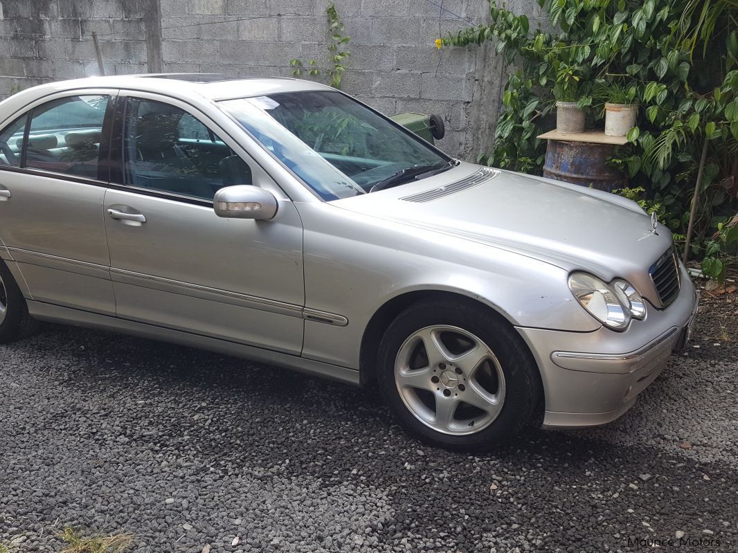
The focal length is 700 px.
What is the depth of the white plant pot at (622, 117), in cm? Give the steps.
Edge pixels: (620, 104), (620, 137)
Physical size ≈ 24.6 cm
Size in pixels = 137 - 104 = 33 px
Depth = focal length × physical size / size in pixels = 700 × 24.6 / 33 = 521.8 cm
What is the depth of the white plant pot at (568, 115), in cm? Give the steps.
Edge pixels: (570, 102), (570, 133)
Physical size ≈ 24.2 cm
Size in pixels = 133 - 102 = 31 px
Depth = focal length × physical size / size in pixels = 700 × 24.2 / 31 = 546.5 cm
